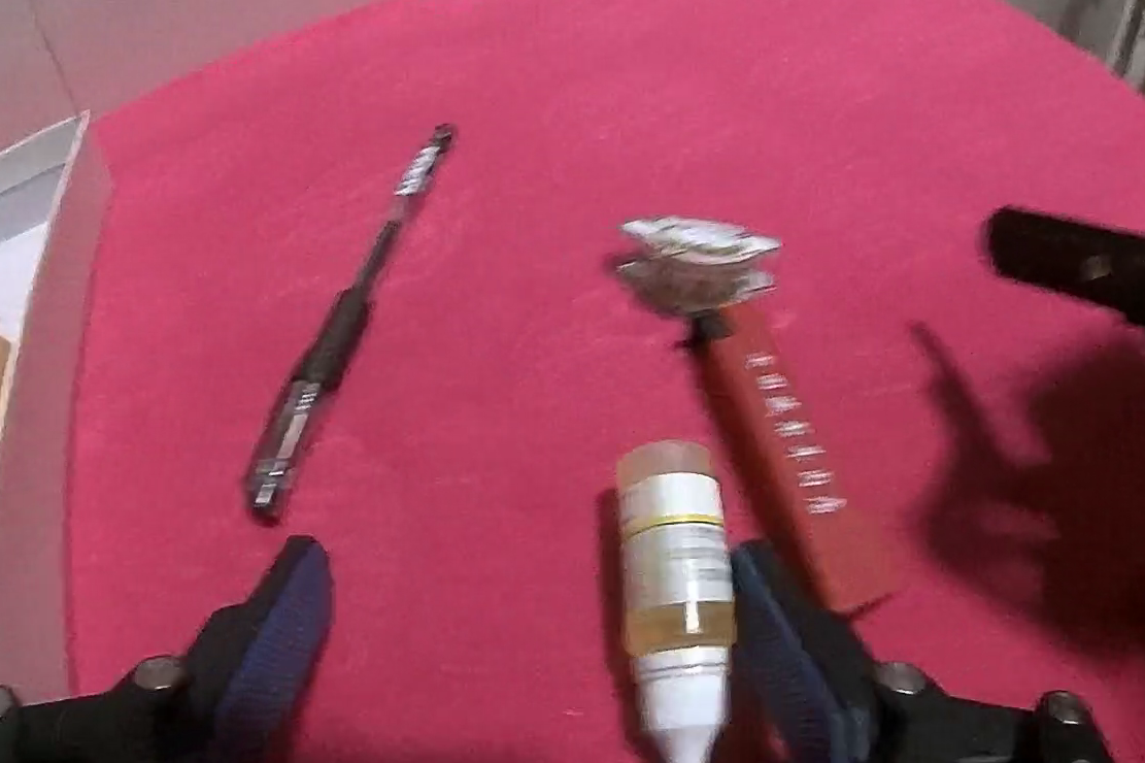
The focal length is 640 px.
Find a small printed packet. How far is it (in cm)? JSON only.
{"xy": [695, 264], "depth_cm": 15.3}
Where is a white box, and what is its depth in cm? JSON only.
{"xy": [51, 336], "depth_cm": 14.7}
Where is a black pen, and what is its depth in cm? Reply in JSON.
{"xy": [349, 326], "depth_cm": 15.9}
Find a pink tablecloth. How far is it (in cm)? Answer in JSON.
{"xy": [535, 130], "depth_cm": 21.9}
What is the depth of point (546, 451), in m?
0.14
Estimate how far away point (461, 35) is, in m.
0.27
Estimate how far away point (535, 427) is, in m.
0.15
